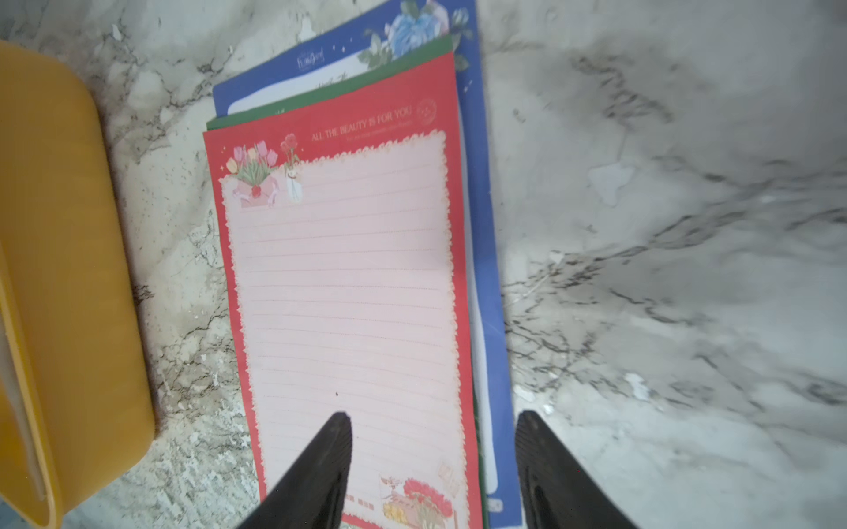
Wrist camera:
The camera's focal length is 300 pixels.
How far sideways, vertically and forward or back is the red-bordered sheet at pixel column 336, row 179 from the tool tip? In inches, please. Answer: Head 2.0 inches left, 2.1 inches up and 4.1 inches forward.
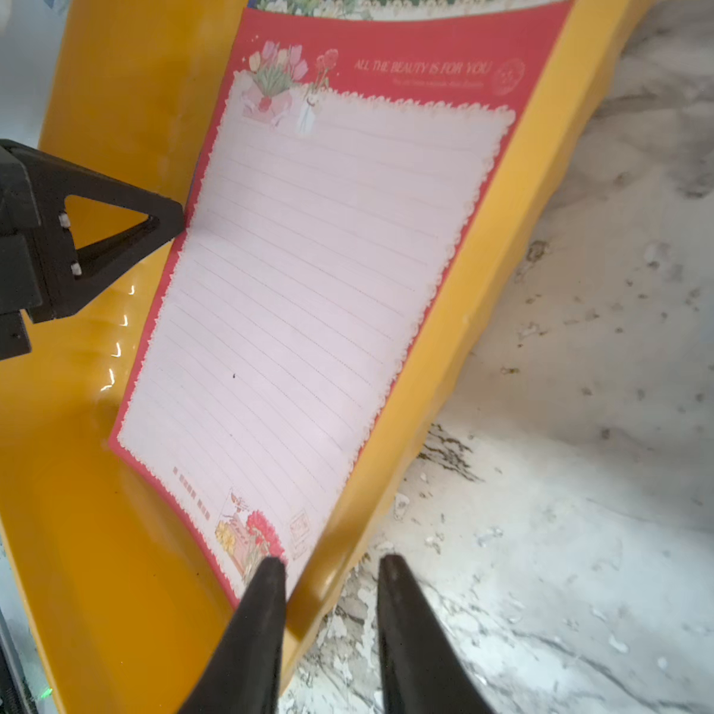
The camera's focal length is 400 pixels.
How far sideways, vertically and forward or back is the red-bordered sheet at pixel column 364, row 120 from the tool tip? In inches, please. Answer: Head 0.6 inches right, 3.7 inches up and 4.3 inches forward.
